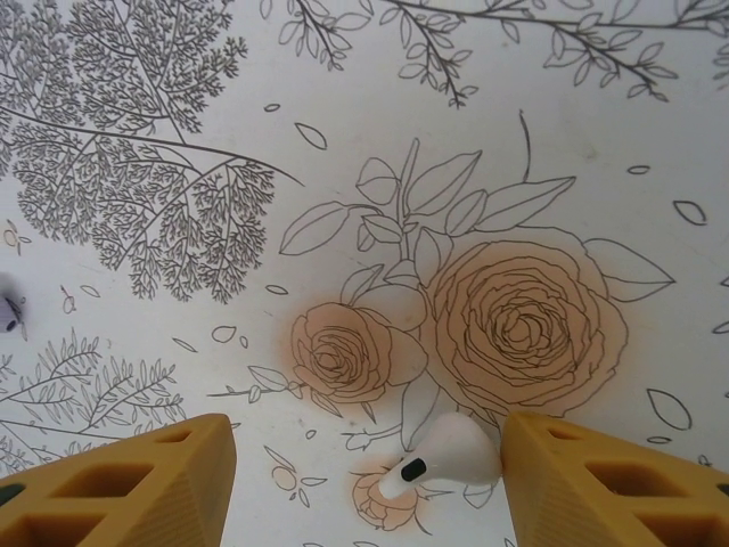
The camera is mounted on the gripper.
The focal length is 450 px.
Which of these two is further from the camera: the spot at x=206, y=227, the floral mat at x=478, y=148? The spot at x=206, y=227 is further away.
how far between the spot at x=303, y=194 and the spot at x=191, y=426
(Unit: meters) That's roughly 0.053 m.
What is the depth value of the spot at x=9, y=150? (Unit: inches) About 5.2 in.
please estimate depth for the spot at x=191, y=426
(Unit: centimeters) That's 8.4 cm.
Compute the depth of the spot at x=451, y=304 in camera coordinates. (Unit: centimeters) The camera is 9.5 cm from the spot at x=451, y=304.
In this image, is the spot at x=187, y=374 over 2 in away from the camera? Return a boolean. true
